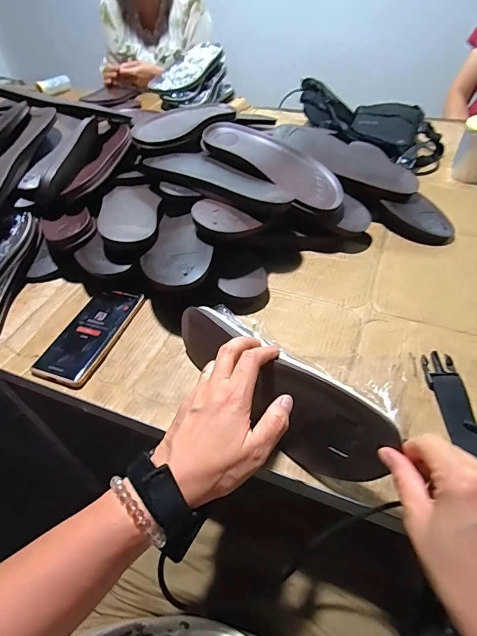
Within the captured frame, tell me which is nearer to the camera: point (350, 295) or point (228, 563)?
point (228, 563)

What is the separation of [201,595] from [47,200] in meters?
0.596

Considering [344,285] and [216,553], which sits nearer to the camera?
[216,553]

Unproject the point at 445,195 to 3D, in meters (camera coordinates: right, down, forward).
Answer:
(0.396, -0.234, 0.714)

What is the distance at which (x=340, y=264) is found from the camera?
23.09 inches

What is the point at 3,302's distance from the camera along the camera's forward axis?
53.3 centimetres

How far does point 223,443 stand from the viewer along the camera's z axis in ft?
0.954

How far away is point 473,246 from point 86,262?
0.613m

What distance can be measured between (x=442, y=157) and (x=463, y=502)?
806 mm

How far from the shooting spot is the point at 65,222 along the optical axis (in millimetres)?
608

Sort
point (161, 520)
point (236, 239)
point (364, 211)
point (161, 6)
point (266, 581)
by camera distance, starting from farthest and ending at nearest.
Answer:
1. point (161, 6)
2. point (364, 211)
3. point (236, 239)
4. point (266, 581)
5. point (161, 520)

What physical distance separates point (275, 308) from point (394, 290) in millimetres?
175

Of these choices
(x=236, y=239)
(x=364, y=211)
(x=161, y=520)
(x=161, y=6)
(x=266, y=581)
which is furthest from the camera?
(x=161, y=6)

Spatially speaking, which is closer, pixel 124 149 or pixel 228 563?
pixel 228 563

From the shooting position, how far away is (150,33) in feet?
4.072

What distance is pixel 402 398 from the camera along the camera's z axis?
0.424m

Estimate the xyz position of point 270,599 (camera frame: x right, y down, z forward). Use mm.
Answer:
(35, 302, 401)

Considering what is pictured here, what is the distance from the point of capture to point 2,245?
1.846 feet

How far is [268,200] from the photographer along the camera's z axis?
0.535 m

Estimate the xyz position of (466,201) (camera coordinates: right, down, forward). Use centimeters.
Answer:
(42.9, -22.0, 70.2)

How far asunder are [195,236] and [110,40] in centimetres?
116.9

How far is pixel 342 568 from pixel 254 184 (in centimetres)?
54.2

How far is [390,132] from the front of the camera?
82.0 centimetres
